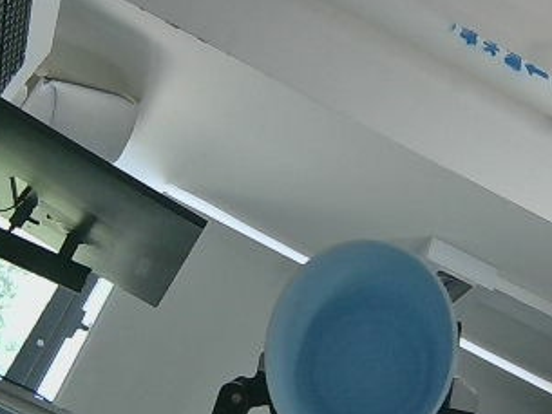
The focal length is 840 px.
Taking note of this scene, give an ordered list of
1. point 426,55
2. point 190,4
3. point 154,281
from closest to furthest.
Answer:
point 154,281 < point 190,4 < point 426,55

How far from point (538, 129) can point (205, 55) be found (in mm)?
1047

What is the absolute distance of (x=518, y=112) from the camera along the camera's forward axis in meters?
2.603

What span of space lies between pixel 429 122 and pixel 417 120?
0.041m

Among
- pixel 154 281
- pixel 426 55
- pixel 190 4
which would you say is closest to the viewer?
pixel 154 281

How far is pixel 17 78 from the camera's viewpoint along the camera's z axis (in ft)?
5.184

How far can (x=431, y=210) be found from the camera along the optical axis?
8.514ft

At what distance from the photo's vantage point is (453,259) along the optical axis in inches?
104.59

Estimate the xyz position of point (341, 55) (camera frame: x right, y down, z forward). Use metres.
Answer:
(0.193, -0.451, 2.495)

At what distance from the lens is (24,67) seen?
1.612 m

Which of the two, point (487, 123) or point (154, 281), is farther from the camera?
point (487, 123)

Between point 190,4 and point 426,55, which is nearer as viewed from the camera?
point 190,4

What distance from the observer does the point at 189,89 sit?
8.304ft

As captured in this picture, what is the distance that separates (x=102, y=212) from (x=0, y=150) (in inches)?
6.00

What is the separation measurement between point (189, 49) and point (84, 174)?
143.8 cm

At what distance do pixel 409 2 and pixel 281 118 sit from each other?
51.5cm

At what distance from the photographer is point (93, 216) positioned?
112.6cm

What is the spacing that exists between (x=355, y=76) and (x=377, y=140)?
0.203m

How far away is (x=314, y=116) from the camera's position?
8.020 feet

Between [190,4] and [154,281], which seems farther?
[190,4]

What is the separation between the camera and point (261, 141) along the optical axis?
2.614 meters

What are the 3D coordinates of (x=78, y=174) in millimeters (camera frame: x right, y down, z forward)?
(-242, -40, 1030)

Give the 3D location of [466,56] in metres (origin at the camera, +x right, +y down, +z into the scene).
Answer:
(0.572, -0.453, 2.541)
